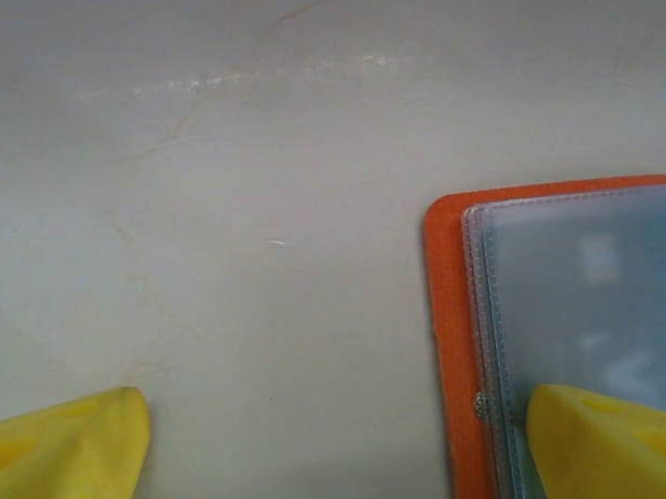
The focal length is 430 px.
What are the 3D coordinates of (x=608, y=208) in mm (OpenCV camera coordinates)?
(70, -10, 109)

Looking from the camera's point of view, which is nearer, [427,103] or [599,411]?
[599,411]

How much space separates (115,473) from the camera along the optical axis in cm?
8.2

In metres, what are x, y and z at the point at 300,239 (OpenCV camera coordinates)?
(-0.008, -0.002, 0.106)

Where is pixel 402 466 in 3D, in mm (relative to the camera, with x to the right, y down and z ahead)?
(17, 52, 104)

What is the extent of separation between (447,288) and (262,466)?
6.1 centimetres

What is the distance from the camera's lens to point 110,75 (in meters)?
0.10

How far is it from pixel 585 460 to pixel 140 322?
0.308 feet

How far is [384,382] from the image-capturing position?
105 mm

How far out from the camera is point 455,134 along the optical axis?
11.4 cm

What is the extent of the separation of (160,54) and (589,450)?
0.408ft

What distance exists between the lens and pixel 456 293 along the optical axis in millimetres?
107

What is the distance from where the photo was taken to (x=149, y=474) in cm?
9.7

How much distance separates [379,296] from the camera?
107 millimetres

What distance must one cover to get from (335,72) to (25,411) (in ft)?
0.36

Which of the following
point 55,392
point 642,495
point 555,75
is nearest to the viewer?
point 642,495

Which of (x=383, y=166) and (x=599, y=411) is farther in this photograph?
(x=383, y=166)

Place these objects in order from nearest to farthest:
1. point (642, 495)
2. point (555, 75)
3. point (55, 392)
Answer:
point (642, 495) → point (55, 392) → point (555, 75)

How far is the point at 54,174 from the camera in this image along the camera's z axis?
0.331 feet

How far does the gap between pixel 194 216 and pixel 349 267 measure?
39mm

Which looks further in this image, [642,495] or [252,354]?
[252,354]

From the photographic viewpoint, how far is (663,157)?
0.394ft

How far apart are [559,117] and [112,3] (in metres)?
0.12
